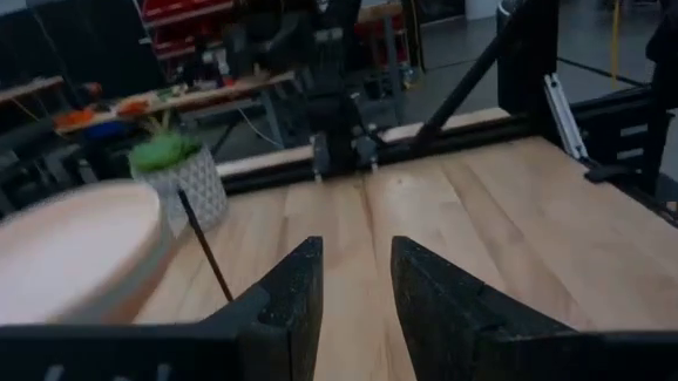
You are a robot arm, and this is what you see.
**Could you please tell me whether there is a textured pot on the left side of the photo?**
Yes, there is a textured pot on the left side.

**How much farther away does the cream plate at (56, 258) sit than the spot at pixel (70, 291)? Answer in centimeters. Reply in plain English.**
Estimated 5.0 cm.

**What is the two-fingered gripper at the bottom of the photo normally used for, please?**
Grasping and holding objects

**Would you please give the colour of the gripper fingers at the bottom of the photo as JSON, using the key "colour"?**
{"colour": "black"}

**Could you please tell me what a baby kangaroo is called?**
A baby kangaroo is called a joey.

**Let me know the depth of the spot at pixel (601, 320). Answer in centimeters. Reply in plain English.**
I'd estimate 35.0 cm.

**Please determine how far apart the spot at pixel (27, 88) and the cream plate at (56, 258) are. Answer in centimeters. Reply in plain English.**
~380.6 cm

